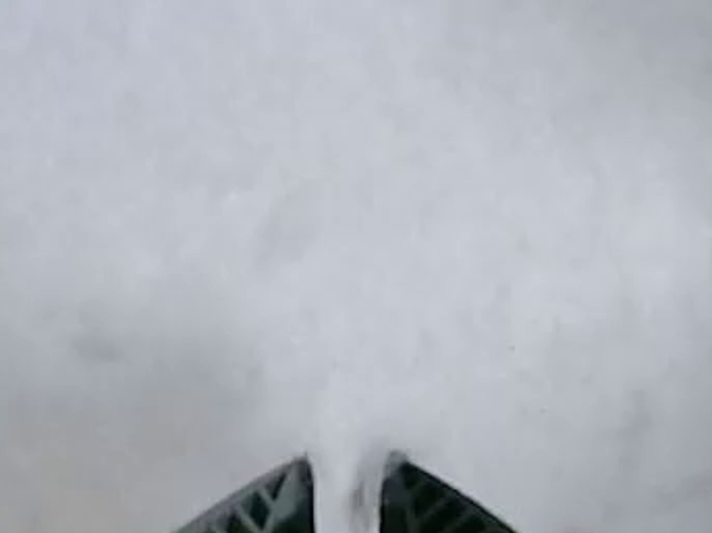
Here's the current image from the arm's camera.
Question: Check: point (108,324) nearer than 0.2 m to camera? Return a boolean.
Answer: true

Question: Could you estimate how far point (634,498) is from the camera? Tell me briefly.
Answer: 0.157 m from the camera.

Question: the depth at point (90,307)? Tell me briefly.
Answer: About 0.168 m from the camera.

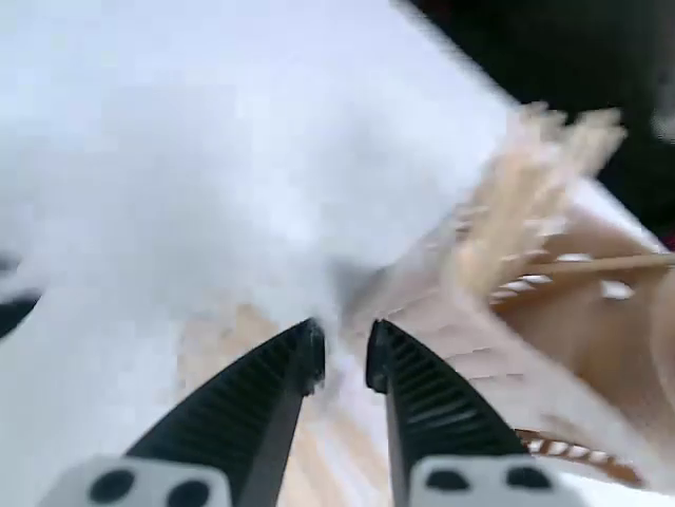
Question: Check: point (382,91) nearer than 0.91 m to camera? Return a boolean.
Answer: true

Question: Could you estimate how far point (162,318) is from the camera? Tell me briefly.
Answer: 0.283 m from the camera.

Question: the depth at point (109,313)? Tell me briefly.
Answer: About 0.276 m from the camera.

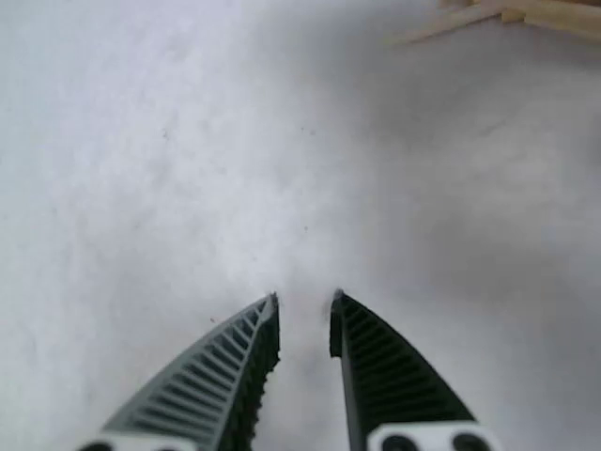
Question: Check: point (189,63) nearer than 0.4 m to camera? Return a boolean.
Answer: true

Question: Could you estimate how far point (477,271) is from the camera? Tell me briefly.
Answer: 0.131 m from the camera.

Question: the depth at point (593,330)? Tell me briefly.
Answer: About 0.119 m from the camera.

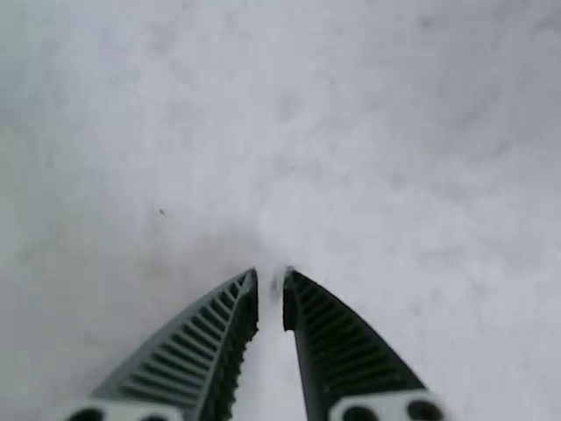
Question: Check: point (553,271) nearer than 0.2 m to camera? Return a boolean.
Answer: true

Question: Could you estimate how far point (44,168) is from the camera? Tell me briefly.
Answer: 0.145 m from the camera.

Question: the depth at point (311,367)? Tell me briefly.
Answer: About 0.091 m from the camera.

